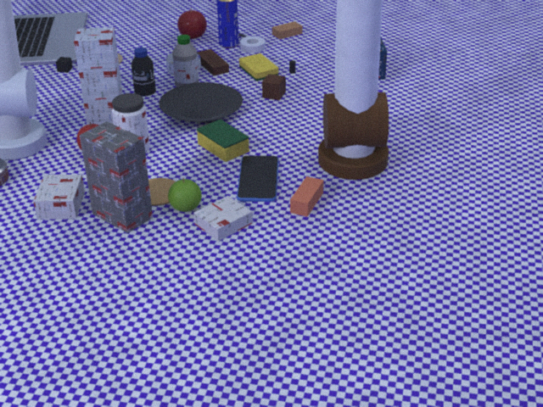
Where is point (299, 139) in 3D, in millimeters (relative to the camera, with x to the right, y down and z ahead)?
(60, -138, 1806)

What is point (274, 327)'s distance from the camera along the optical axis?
1323mm

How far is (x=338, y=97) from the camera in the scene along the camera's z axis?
5.322 feet

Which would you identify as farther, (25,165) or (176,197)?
(25,165)

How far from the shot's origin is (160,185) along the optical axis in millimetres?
1658

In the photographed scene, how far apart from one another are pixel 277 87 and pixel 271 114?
0.244 feet

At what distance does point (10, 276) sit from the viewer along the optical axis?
143.6cm

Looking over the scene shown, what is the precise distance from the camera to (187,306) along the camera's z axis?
1.367 m

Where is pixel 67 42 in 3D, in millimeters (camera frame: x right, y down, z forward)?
(-540, -426, 2215)

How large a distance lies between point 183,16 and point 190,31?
4.4 centimetres

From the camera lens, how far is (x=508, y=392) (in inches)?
47.46

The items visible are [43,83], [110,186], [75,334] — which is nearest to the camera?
[75,334]

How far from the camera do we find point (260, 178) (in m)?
1.665

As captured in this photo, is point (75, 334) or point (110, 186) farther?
point (110, 186)

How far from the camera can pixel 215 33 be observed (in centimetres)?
228.3

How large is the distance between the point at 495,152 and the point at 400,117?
0.238 metres

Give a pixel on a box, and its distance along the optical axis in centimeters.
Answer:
(59, 197), 155.9 centimeters

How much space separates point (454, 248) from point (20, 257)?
0.768m
